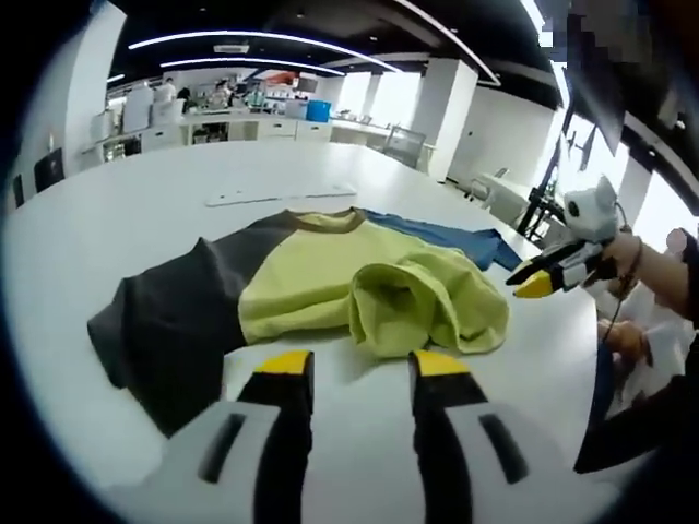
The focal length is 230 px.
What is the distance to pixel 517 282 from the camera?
0.25 m

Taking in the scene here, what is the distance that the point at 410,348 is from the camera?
18.0 cm

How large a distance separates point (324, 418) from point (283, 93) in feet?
21.58

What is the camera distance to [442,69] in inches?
122.95

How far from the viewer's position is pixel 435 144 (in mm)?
3782

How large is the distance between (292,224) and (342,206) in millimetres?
123

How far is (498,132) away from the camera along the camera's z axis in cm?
369.2

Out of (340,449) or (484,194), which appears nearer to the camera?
(340,449)

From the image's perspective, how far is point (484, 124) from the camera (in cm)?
387.6

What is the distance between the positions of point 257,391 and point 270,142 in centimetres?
91.2

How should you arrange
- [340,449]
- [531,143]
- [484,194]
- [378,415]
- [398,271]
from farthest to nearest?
[531,143] → [484,194] → [398,271] → [378,415] → [340,449]

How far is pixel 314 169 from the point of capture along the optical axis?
552mm

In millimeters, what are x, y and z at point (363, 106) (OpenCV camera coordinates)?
(113, -4203, 5504)

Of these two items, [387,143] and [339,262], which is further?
[387,143]

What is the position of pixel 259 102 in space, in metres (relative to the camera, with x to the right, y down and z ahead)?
(-2.470, -3.817, 4.386)

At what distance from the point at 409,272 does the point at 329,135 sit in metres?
2.53

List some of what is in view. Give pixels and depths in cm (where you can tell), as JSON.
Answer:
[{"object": "shirt", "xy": [328, 289], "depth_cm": 20.6}, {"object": "table", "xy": [131, 206]}]

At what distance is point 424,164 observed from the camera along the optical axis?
373.1cm
